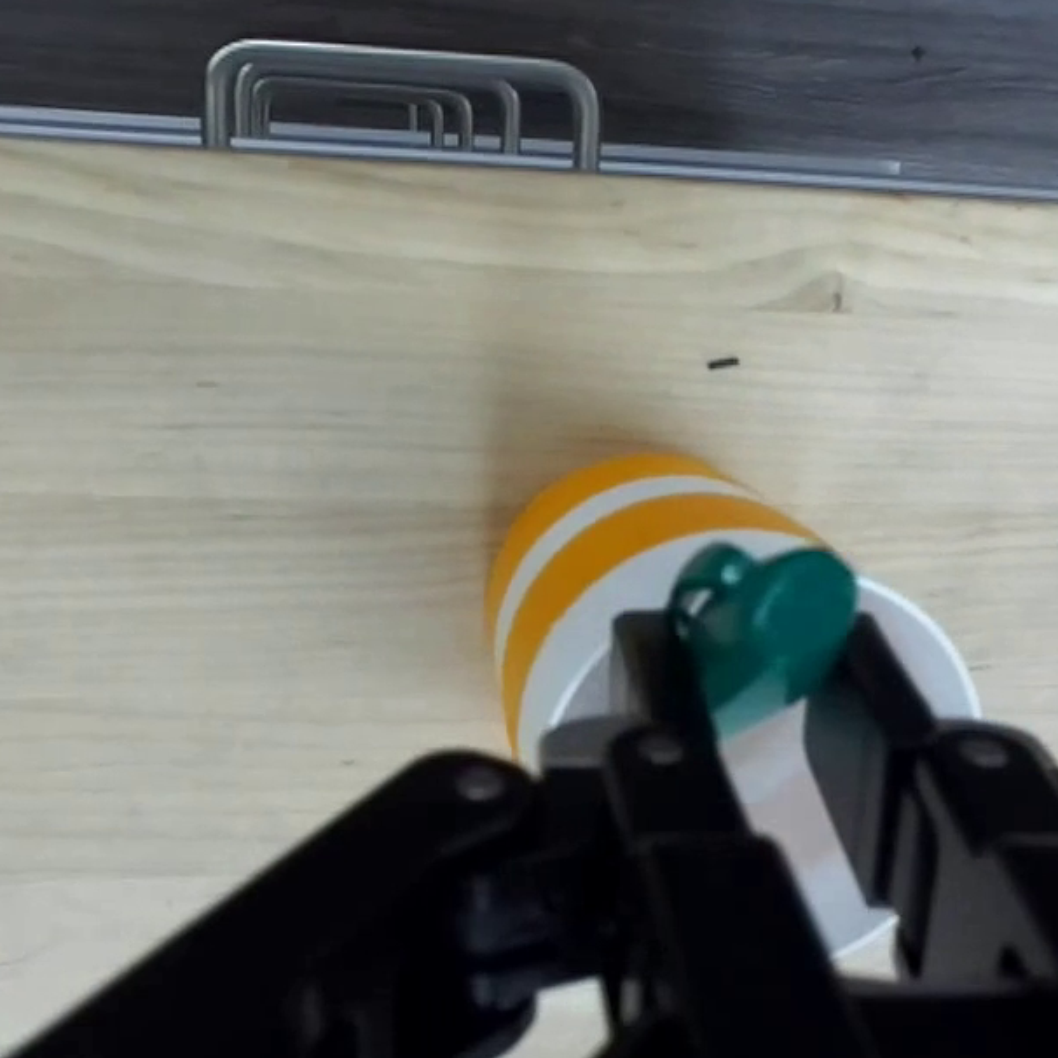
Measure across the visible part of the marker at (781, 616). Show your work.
Physical span: about 2.1 cm
Endpoints: (692, 651), (856, 587)
Span in the image = sqrt((856 - 692)^2 + (651 - 587)^2) = 176 px
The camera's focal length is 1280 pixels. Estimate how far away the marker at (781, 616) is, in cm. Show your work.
Depth = focal length * physical span / span in the image = 1280 * 2.1 / 176 = 15.3 cm
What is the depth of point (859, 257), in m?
0.26
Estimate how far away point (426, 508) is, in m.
0.26
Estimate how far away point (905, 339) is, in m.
0.27
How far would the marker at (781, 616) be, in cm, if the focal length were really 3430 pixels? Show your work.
Depth = focal length * physical span / span in the image = 3430 * 2.1 / 176 = 40.9 cm
